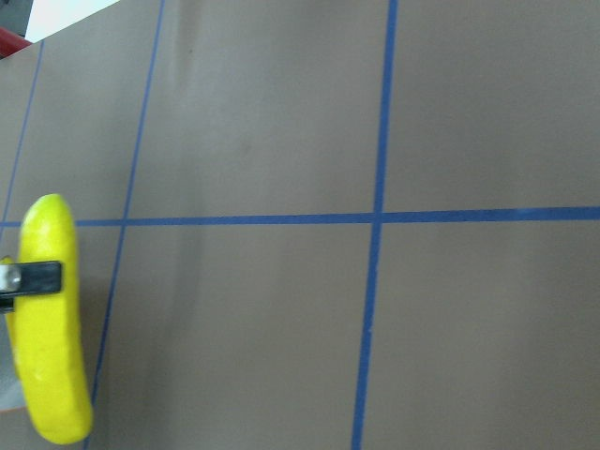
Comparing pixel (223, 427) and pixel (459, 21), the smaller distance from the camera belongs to pixel (459, 21).
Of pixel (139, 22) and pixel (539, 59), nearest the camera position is pixel (539, 59).
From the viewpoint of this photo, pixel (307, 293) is 44.0 centimeters away.
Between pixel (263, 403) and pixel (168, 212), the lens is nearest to pixel (263, 403).
